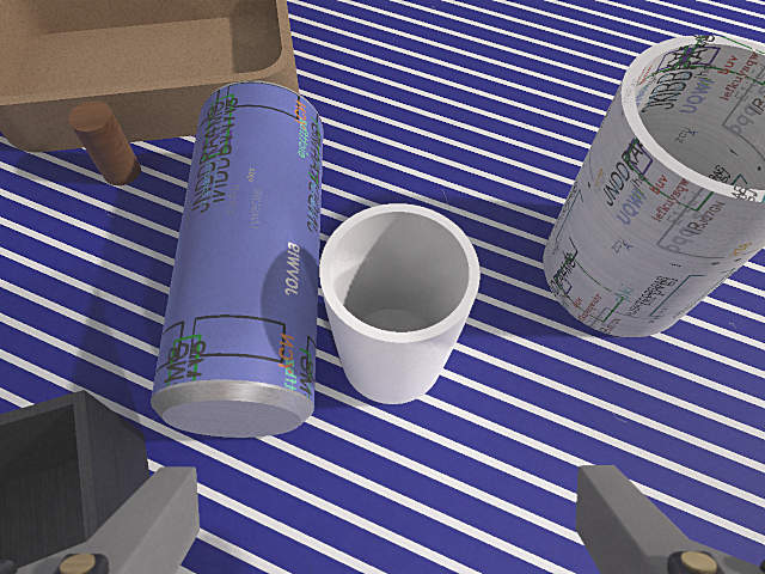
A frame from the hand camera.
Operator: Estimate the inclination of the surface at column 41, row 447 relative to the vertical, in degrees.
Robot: 0
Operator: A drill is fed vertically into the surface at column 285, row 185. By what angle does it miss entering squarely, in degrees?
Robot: 36
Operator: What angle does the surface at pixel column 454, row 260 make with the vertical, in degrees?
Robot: 2
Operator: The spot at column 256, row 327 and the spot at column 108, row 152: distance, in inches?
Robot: 5.0
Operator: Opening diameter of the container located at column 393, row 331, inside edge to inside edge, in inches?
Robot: 1.6
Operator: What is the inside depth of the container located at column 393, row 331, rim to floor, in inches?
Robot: 2.5
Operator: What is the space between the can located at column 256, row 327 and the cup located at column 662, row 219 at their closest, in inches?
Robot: 3.8
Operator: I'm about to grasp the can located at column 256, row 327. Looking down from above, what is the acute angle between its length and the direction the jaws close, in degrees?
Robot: 89
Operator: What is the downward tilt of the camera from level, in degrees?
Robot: 62
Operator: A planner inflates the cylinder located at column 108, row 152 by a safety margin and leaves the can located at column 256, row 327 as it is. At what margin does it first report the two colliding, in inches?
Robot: 1.4
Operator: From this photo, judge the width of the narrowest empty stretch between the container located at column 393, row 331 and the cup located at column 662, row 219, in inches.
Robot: 2.0
